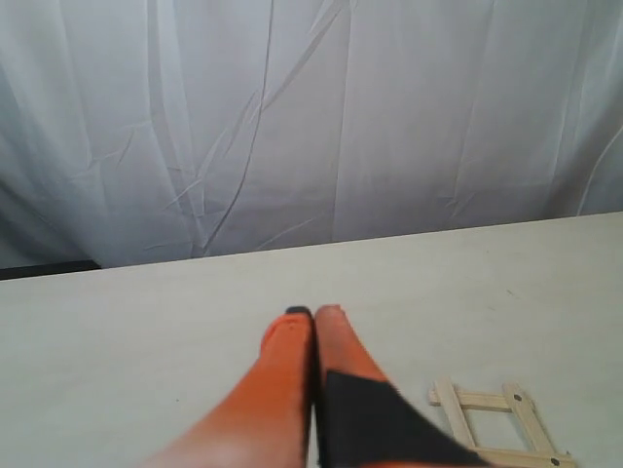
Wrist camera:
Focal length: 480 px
Need depth of the point at column 324, row 186 from the camera.
A. 0.88 m B. 0.50 m
A.
What's the distance to the point at column 18, row 210 from the camera position?
A. 2.22 m B. 3.57 m C. 0.86 m D. 1.38 m
C.
i need the depth for the point at column 294, row 431
A. 0.07 m B. 0.13 m
A.
